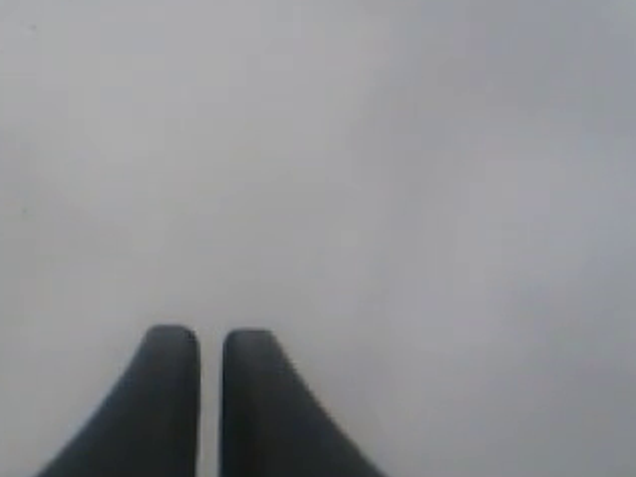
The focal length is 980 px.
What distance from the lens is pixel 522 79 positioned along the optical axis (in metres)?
0.739

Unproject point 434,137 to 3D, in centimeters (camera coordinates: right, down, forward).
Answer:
(8.4, -7.4, 72.5)

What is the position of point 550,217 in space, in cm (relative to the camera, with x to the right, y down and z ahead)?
(18.2, -1.8, 80.3)

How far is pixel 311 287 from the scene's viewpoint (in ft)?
2.399

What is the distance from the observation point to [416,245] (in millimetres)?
758

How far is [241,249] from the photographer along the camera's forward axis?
693 mm

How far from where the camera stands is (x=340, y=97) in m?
0.680

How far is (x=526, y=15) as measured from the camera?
0.721 meters

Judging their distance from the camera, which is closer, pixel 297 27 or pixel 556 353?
pixel 297 27

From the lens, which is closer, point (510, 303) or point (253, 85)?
point (253, 85)

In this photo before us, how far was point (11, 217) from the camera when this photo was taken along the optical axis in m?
0.614

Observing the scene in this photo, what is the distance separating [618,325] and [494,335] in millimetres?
125

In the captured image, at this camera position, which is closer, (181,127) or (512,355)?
(181,127)

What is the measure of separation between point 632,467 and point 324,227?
431 millimetres

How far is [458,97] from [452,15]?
61 millimetres

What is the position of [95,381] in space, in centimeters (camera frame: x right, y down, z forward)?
(-15.4, 9.9, 68.0)

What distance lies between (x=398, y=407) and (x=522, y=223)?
177mm

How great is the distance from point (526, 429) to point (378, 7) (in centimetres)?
40.8

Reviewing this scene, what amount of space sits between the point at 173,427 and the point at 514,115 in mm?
685

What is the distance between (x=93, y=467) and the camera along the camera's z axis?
0.082m

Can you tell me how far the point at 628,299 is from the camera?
875mm
